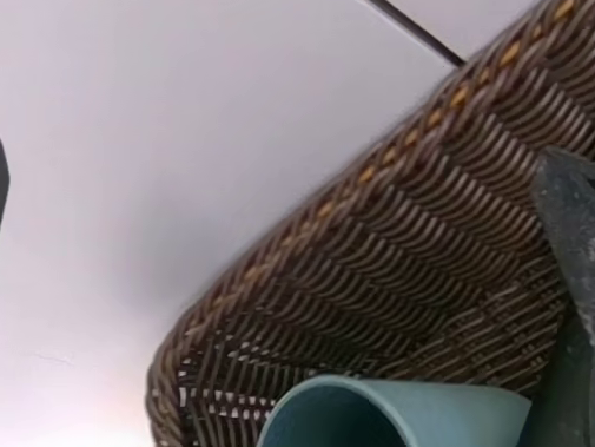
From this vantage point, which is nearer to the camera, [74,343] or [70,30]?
[70,30]

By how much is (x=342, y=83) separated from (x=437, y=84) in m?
0.038

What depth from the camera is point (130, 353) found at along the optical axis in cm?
34.5

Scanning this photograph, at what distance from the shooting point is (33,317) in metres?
0.296

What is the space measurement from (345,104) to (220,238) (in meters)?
0.075

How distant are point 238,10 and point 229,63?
19 millimetres

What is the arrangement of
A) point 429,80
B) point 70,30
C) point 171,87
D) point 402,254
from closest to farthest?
point 70,30 < point 171,87 < point 429,80 < point 402,254

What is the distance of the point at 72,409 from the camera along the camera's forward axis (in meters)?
0.369

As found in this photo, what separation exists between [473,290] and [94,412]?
195 millimetres

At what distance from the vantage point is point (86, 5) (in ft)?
0.624

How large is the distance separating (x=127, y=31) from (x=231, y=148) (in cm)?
6.5

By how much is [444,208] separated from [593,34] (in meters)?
0.080

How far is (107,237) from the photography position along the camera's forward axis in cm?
27.1

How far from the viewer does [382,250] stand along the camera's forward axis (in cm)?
30.3

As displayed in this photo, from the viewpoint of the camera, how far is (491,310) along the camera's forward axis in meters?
0.346

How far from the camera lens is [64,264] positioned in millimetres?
274

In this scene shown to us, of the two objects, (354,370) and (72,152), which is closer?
(72,152)

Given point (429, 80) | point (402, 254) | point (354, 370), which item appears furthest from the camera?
point (354, 370)

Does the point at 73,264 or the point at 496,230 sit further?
the point at 496,230

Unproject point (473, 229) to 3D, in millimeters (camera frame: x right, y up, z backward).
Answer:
(68, -2, -309)

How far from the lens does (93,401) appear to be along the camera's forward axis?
37.1 centimetres

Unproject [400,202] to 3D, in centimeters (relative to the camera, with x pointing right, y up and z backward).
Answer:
(3.7, 0.8, -28.4)

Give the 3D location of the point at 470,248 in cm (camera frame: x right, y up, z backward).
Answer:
(6.9, -1.0, -31.8)
